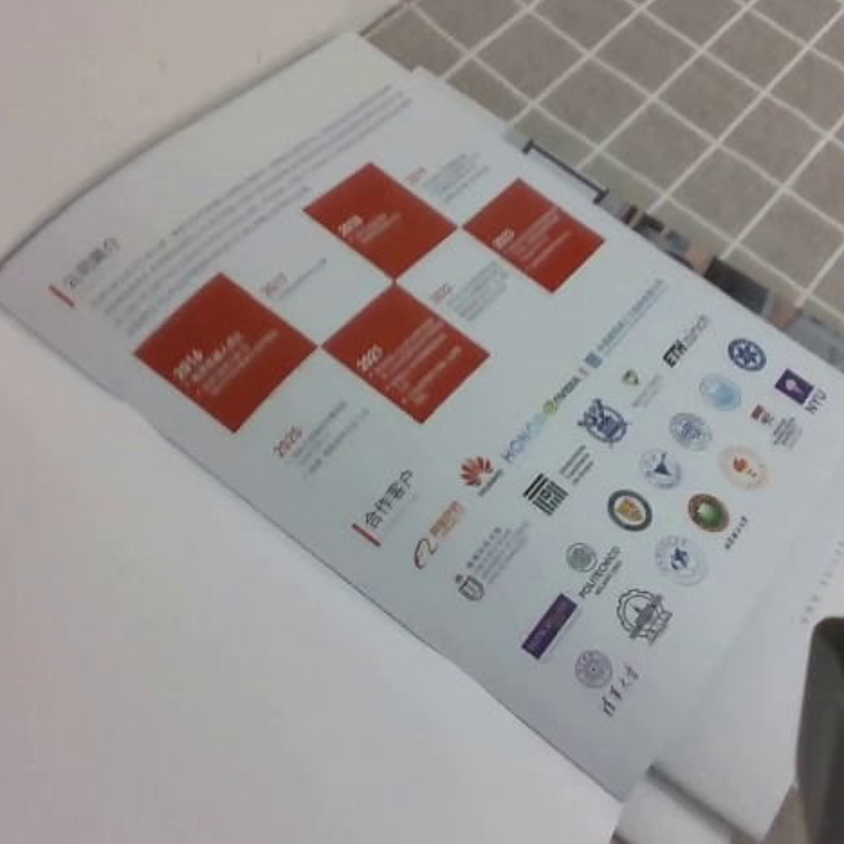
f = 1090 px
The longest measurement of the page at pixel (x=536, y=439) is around 303 mm.
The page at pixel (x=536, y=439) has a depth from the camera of 421 mm.
